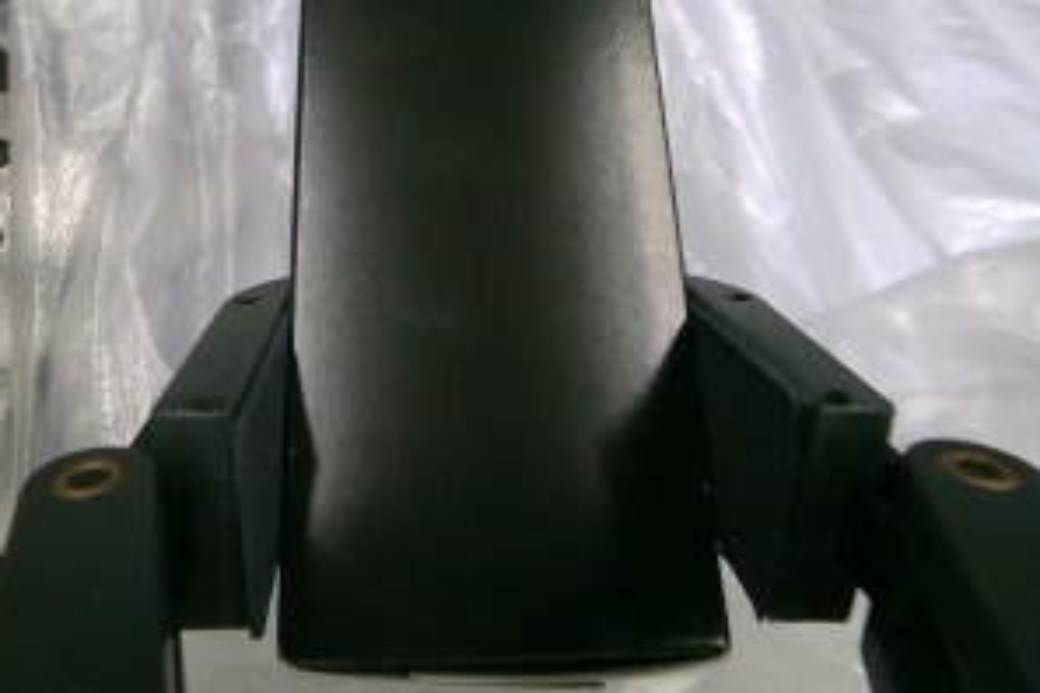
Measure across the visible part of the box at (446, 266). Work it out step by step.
Physical span ≈ 4.7 cm
Opposite edges: (292, 266), (681, 266)
Span in pixels = 681 − 292 = 389 px
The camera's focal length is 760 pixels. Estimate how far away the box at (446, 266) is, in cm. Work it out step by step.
Depth = focal length × physical span ÷ span in pixels = 760 × 4.7 ÷ 389 = 9.2 cm
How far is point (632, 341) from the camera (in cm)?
8.8
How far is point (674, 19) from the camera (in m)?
0.212
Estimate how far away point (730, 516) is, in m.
0.080
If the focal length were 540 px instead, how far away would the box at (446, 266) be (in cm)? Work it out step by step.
Depth = focal length × physical span ÷ span in pixels = 540 × 4.7 ÷ 389 = 6.5 cm
